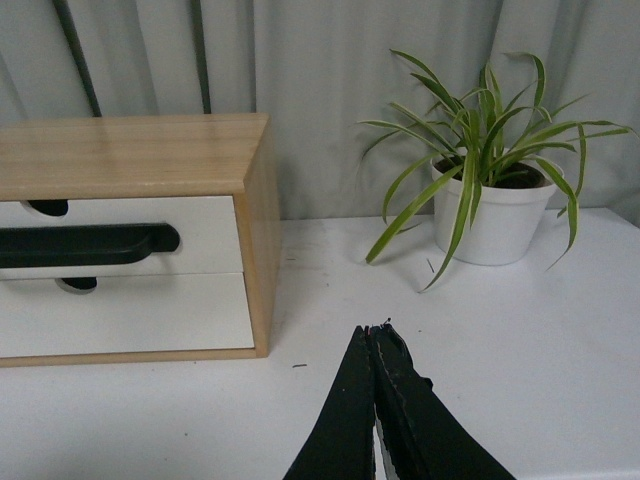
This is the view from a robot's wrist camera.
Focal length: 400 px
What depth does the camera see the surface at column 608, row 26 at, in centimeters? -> 52.9
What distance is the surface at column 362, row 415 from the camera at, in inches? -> 2.7
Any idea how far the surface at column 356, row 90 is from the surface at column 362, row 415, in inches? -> 22.9
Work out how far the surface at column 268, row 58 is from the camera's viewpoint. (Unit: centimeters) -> 55.2
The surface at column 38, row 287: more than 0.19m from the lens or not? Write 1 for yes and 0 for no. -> 1
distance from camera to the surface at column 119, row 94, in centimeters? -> 57.1
